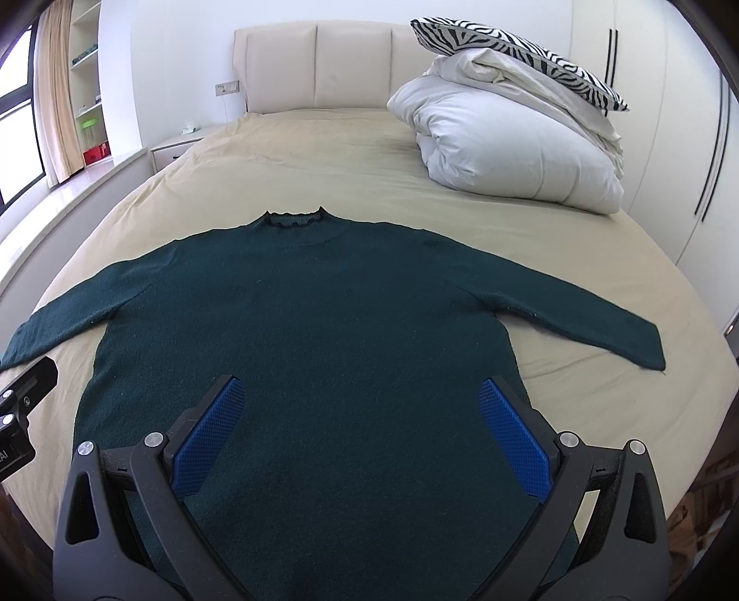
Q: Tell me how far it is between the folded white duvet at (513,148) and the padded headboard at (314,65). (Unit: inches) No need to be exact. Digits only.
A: 57
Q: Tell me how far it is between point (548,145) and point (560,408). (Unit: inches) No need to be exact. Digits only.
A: 22
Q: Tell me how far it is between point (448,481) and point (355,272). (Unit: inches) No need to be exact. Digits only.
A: 10
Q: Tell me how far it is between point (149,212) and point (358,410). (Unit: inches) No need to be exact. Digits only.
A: 24
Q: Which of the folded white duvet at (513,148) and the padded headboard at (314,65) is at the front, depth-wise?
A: folded white duvet
